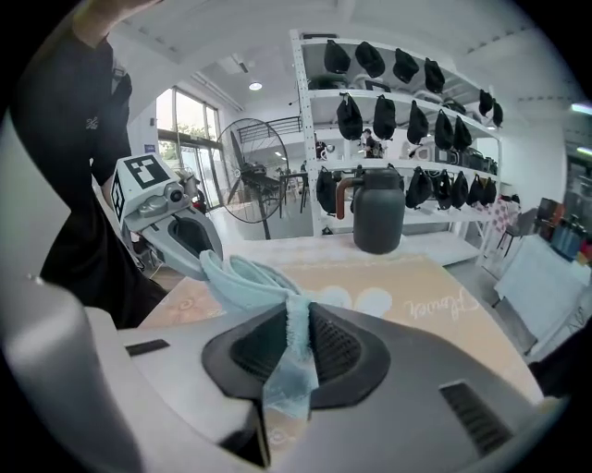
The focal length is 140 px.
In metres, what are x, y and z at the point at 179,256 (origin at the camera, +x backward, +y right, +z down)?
(-0.132, -0.138, 0.025)

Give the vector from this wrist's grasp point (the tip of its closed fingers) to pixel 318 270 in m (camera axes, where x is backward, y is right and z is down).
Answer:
(-0.217, 0.054, 0.032)

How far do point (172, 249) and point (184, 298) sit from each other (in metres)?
0.221

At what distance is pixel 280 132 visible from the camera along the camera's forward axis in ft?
17.497

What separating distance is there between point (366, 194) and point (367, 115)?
1106 mm

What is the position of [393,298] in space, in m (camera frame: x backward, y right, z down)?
(-0.212, 0.172, 0.117)

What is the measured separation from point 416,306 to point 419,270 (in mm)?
114

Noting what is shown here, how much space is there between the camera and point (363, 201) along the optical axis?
0.319 meters

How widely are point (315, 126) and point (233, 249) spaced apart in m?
1.325

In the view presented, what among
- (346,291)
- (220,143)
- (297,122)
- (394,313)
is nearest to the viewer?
(394,313)

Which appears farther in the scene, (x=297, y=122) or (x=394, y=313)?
(x=297, y=122)

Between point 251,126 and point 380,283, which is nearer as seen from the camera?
point 380,283

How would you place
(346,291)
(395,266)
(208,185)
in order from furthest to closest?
1. (208,185)
2. (395,266)
3. (346,291)

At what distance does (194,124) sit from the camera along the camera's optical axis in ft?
11.055

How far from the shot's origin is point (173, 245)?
13.3 cm

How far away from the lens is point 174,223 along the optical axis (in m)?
0.151

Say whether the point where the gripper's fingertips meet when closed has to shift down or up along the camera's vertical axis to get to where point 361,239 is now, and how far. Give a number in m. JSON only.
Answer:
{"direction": "up", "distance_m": 0.039}

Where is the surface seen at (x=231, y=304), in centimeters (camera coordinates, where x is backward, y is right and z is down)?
(-13.3, -7.3, 7.5)

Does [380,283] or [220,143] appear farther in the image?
[220,143]

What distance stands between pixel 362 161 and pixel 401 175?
28.3 centimetres

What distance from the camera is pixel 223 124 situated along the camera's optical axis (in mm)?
4720

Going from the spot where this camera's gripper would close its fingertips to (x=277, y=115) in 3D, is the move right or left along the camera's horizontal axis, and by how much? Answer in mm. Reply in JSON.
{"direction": "left", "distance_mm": 882}

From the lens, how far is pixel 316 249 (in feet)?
1.353

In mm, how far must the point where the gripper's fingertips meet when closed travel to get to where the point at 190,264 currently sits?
123

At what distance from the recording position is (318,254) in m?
0.388

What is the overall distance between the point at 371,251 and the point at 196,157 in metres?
5.638

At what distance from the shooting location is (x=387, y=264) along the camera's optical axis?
11.87 inches
